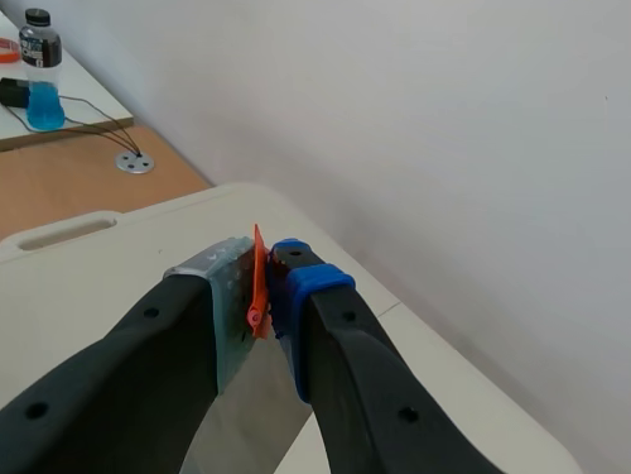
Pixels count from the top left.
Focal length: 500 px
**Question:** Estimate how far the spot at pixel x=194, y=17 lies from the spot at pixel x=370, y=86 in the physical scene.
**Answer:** Around 0.396 metres

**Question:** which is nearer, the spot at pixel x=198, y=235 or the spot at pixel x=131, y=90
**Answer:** The spot at pixel x=198, y=235

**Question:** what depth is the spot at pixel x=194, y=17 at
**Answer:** Around 0.878 metres

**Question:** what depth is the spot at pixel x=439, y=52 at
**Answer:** Around 0.598 metres

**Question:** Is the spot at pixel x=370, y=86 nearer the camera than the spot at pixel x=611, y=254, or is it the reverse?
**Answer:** The spot at pixel x=611, y=254

